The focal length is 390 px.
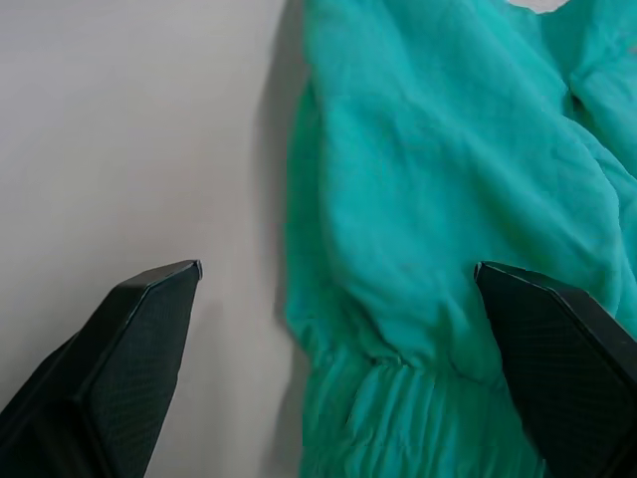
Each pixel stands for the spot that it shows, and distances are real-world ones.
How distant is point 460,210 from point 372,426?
0.06 m

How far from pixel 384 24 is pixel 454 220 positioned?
0.07 meters

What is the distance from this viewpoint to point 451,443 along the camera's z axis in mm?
83

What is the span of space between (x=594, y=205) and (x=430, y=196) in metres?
0.04

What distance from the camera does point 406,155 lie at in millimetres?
113

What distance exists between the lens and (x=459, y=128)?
11.4cm

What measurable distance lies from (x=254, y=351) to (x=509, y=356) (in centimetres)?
6.5

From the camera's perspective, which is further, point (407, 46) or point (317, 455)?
point (407, 46)

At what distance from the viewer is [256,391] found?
0.348 feet

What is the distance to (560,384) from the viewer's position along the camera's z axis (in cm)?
6.9

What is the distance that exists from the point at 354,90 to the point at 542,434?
0.10 m

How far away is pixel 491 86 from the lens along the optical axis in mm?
119

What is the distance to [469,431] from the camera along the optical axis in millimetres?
84

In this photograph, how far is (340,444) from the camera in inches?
3.38

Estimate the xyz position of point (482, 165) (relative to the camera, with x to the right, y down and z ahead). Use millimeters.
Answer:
(46, -19, 109)

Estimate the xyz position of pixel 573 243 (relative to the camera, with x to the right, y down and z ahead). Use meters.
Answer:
(0.065, 0.002, 0.098)

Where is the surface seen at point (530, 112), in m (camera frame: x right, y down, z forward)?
(0.063, -0.037, 0.115)

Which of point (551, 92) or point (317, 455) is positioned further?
point (551, 92)

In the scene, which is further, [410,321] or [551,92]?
[551,92]

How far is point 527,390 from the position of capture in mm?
77

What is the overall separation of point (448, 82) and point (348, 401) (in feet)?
0.33
